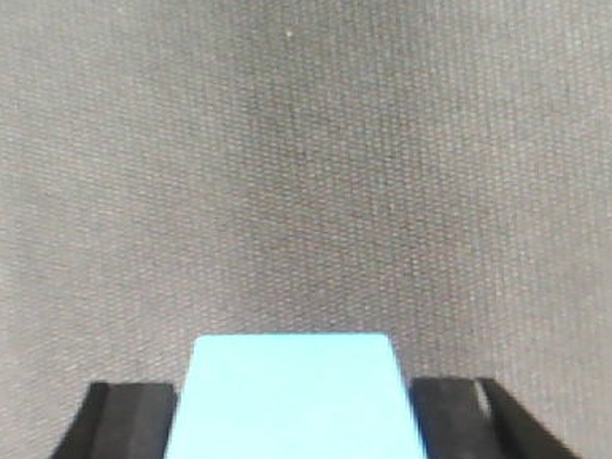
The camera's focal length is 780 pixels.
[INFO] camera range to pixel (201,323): 22 cm
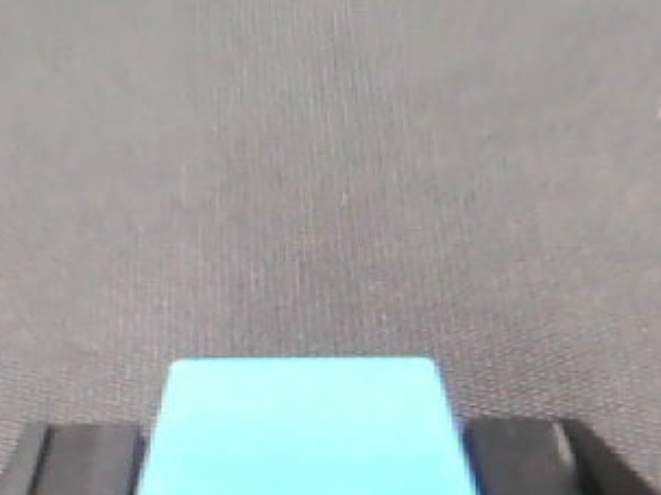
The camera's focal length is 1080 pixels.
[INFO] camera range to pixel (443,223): 29 cm
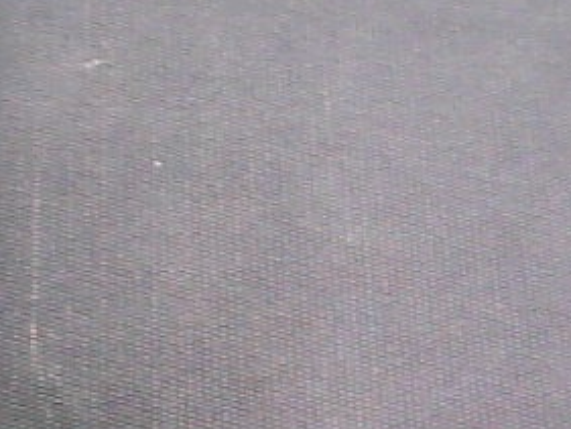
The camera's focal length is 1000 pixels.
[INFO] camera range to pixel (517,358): 29 cm
